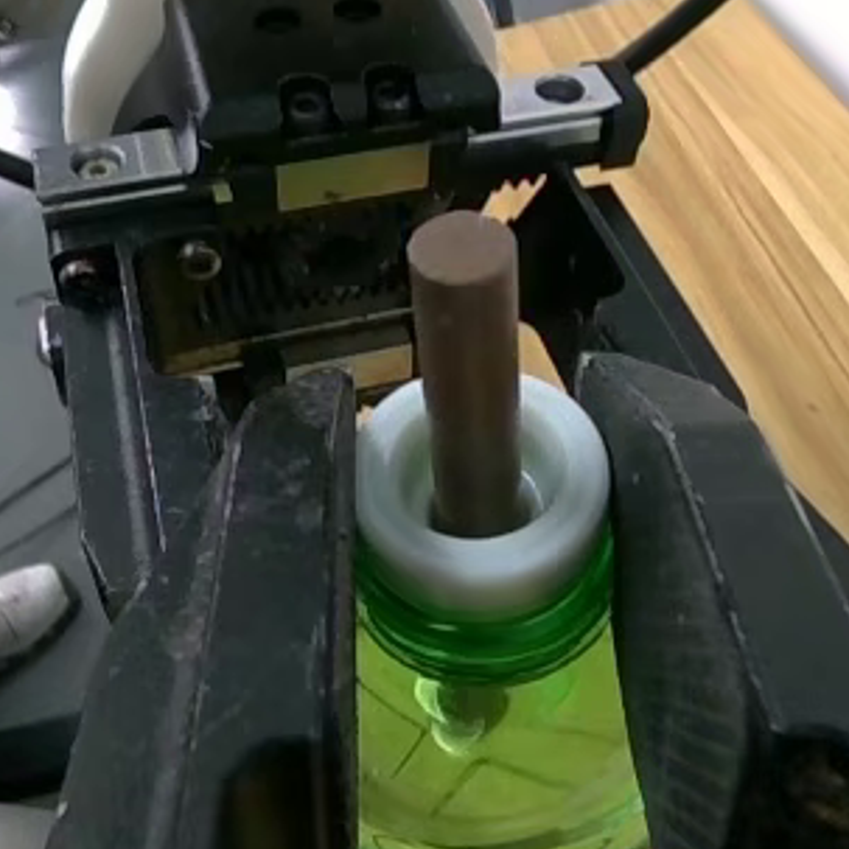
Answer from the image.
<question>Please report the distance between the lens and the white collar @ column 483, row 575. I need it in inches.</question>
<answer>3.2in.</answer>
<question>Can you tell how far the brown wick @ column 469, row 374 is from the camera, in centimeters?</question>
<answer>7.7cm.</answer>
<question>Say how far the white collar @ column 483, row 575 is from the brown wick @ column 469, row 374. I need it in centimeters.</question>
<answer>1.6cm.</answer>
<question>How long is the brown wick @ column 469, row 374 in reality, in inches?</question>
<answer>1.0in.</answer>
